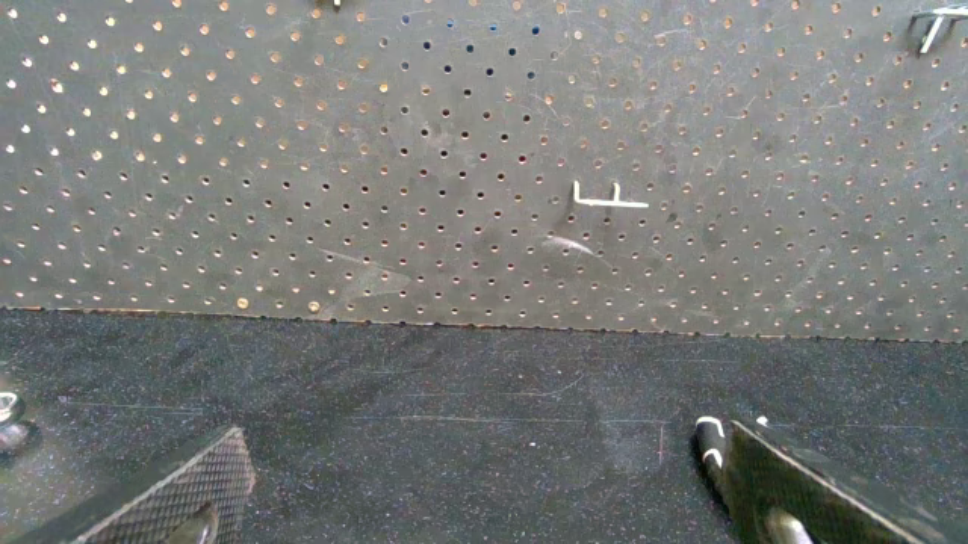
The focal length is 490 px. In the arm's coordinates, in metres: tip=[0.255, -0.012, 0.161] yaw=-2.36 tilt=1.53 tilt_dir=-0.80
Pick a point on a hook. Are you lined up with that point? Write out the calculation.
Hook: pixel (611, 201)
Going straight down, the gripper lands: below the picture
Error right in the picture ≈ 0.082 m
Error up in the picture ≈ 0.256 m
Picture right, in the arm's axes = (cos(yaw), sin(yaw)) = (cos(-2.36), sin(-2.36)) = (-0.710, -0.704)
Picture up, in the arm's axes = (-sin(yaw), cos(yaw)) = (0.704, -0.710)
Move = error right × picture right + error up × picture up = 0.082 × (-0.710, -0.704) + 0.256 × (0.704, -0.710) = (0.122, -0.239) m
New position = tip + move = (0.255, -0.012) + (0.122, -0.239) = (0.377, -0.251) m
Length of the move = √(0.122² + (-0.239)²) = 0.268 m
Lined up (within 0.02 m)? 0.268 ≥ 0.02, so no
